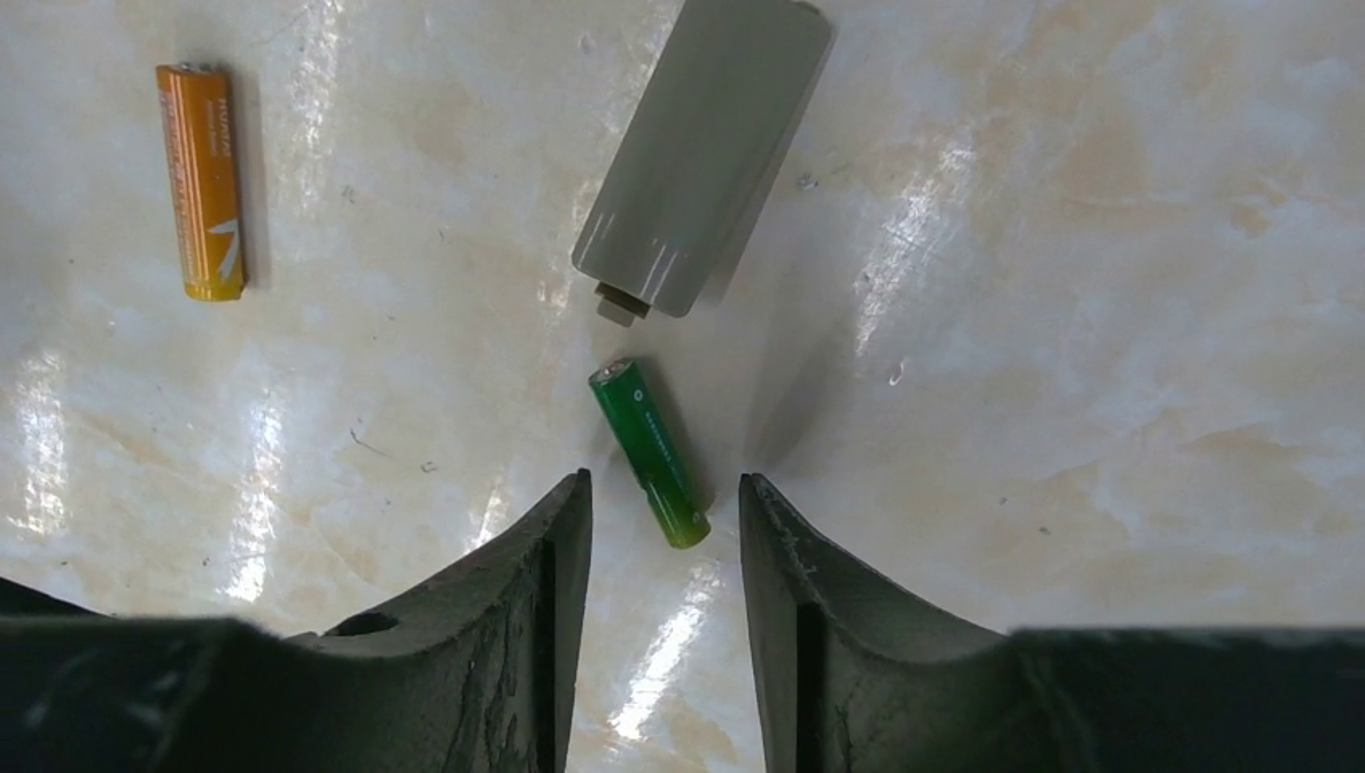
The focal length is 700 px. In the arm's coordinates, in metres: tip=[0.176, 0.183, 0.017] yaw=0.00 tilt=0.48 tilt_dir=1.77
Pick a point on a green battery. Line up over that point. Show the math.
Green battery: pixel (618, 382)
Spot straight below the gripper: (664, 487)
Gap right in the image ≈ -0.009 m
Gap up in the image ≈ 0.025 m
Image right, in the arm's axes = (cos(yaw), sin(yaw)) = (cos(0.00), sin(0.00)) = (1.000, 0.000)
Image up, in the arm's axes = (-sin(yaw), cos(yaw)) = (0.000, 1.000)
Move = gap right * image right + gap up * image up = -0.009 * (1.000, 0.000) + 0.025 * (0.000, 1.000) = (-0.009, 0.025) m
Target = tip + move = (0.176, 0.183) + (-0.009, 0.025) = (0.167, 0.208) m
Distance to move = sqrt((-0.009)^2 + 0.025^2) = 0.027 m
Lined up before moving (within 0.02 m)? 0.027 >= 0.02, so no
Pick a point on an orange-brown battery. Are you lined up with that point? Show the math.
Orange-brown battery: pixel (197, 111)
Spot straight below the gripper: (664, 487)
Gap right in the image ≈ -0.084 m
Gap up in the image ≈ 0.074 m
Image right, in the arm's axes = (cos(yaw), sin(yaw)) = (cos(0.00), sin(0.00)) = (1.000, 0.000)
Image up, in the arm's axes = (-sin(yaw), cos(yaw)) = (0.000, 1.000)
Move = gap right * image right + gap up * image up = -0.084 * (1.000, 0.000) + 0.074 * (0.000, 1.000) = (-0.084, 0.074) m
Target = tip + move = (0.176, 0.183) + (-0.084, 0.074) = (0.092, 0.257) m
Distance to move = sqrt((-0.084)^2 + 0.074^2) = 0.112 m
Lined up (within 0.02 m)? 0.112 >= 0.02, so no
